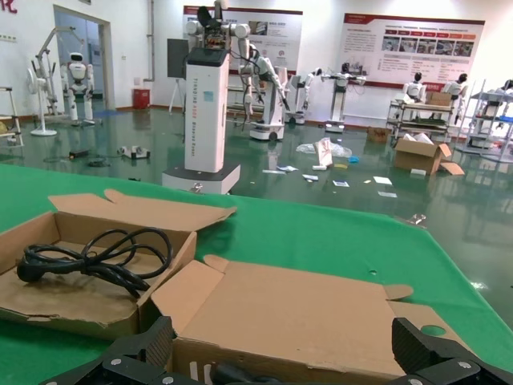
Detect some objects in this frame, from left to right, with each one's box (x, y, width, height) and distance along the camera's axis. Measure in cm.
brown cardboard box: [0, 190, 236, 149]; 38.9 cm
metal cart: [0, 87, 23, 61]; 408.7 cm
black power cable: [17, 227, 156, 71]; 39.6 cm
white pedestal fan: [27, 68, 30, 68]; 474.2 cm
white humanoid robot: [67, 52, 28, 73]; 516.8 cm
red box: [133, 89, 17, 20]; 693.5 cm
brown cardboard box: [151, 255, 312, 130]; 33.6 cm
white humanoid robot: [162, 0, 91, 194]; 265.8 cm
wall poster: [183, 6, 120, 68]; 686.1 cm
white humanoid robot: [250, 44, 39, 96]; 541.7 cm
white humanoid robot: [285, 68, 37, 57]; 698.5 cm
clear plastic bag: [296, 142, 56, 16]; 490.4 cm
white humanoid robot: [321, 63, 45, 70]; 696.7 cm
wall poster: [341, 14, 144, 77]; 649.9 cm
brown cardboard box: [366, 127, 25, 16]; 655.3 cm
metal cart: [386, 100, 68, 46]; 638.3 cm
brown cardboard box: [394, 139, 70, 36]; 462.9 cm
white humanoid robot: [402, 72, 24, 48]; 619.6 cm
brown cardboard box: [426, 91, 26, 16]; 610.3 cm
white humanoid robot: [442, 73, 26, 51]; 596.6 cm

